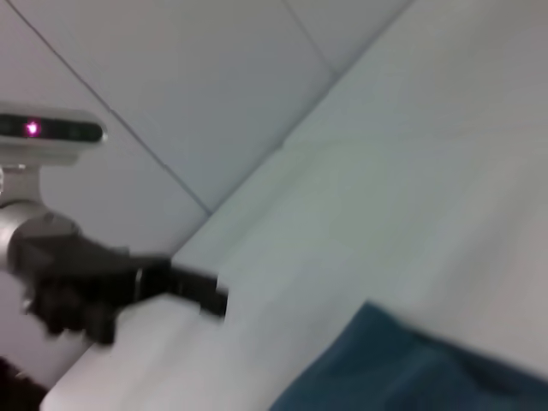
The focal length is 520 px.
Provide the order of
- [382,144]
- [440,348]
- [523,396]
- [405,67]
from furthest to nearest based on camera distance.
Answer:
[405,67], [382,144], [440,348], [523,396]

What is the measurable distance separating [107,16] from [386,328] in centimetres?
67.6

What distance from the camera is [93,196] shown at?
2.772 ft

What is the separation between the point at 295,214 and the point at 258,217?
0.322 ft

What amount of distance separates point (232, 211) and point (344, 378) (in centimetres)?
52.4

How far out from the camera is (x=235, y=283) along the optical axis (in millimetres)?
663

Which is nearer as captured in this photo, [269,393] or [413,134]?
[269,393]

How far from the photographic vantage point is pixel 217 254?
77.8cm

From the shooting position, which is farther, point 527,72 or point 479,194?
point 527,72

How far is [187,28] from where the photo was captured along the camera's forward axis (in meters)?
0.894

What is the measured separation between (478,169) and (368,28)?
674mm

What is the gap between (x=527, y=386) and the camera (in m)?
0.301

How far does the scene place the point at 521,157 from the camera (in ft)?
1.557

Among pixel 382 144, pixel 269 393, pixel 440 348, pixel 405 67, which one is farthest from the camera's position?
pixel 405 67

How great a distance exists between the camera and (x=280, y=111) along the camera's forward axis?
100.1 cm

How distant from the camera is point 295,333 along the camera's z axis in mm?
495

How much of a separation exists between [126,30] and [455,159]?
57.7 centimetres

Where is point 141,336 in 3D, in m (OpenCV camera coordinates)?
(-0.193, 0.182, 0.736)

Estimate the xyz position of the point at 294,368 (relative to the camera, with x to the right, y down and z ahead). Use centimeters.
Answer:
(1.4, 14.1, 45.7)

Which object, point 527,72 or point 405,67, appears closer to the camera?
point 527,72

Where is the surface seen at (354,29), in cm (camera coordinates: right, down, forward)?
(15.4, -36.6, 106.8)

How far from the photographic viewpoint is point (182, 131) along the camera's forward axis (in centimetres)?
90.7

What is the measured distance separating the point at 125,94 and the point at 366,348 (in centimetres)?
62.3
